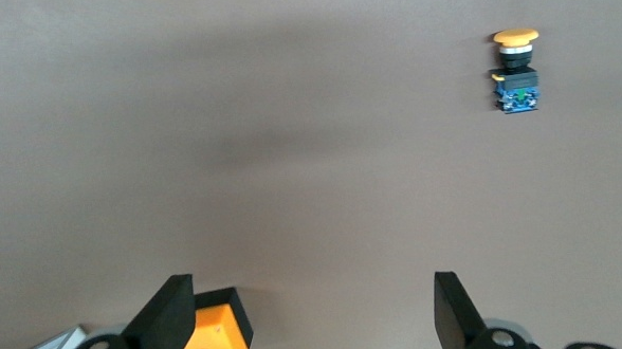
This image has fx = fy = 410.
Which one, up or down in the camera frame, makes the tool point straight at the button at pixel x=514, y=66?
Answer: up
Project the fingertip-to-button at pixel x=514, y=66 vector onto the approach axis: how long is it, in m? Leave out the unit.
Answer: 0.239
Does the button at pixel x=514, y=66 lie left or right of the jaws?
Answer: right
